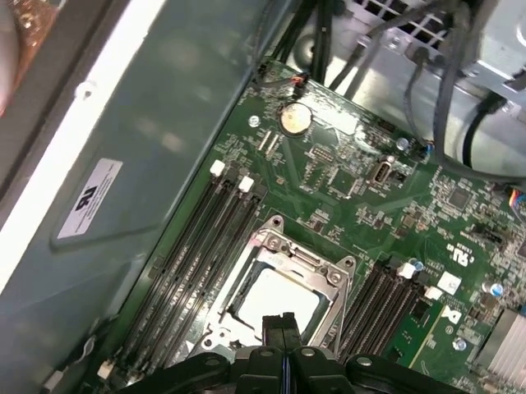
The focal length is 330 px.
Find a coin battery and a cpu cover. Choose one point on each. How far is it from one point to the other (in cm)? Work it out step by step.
Coin battery: pixel (295, 120), depth ≈ 21.4 cm
Cpu cover: pixel (308, 262), depth ≈ 21.4 cm
Difference in the image plane ≈ 9.4 cm
Depth difference = 21.4 - 21.4 = 0.0 cm
Distance = √(difference in the image plane² + depth difference²) = √(9.4² + 0.0²) = 9.4 cm
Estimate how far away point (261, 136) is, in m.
0.22
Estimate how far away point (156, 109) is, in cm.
12.1
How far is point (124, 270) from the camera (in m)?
0.20
